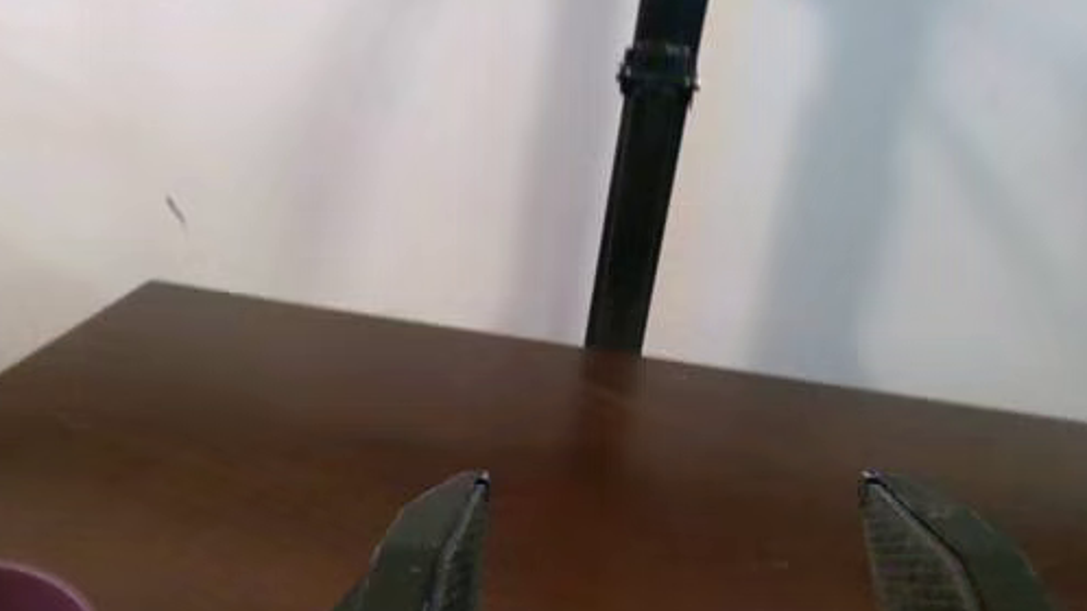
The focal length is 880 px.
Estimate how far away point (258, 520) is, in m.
0.358
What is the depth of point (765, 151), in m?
0.702
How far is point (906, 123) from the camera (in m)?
0.693
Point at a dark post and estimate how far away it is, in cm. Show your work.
Pixel: (658, 68)
Edge pixels: (625, 103), (685, 114)
Span in the image = √((685 - 625)² + (114 - 103)²) = 61 px
Actual span ≈ 4.1 cm
Distance from the camera = focal length · actual span / span in the image = 880 · 4.1 / 61 = 59.1 cm
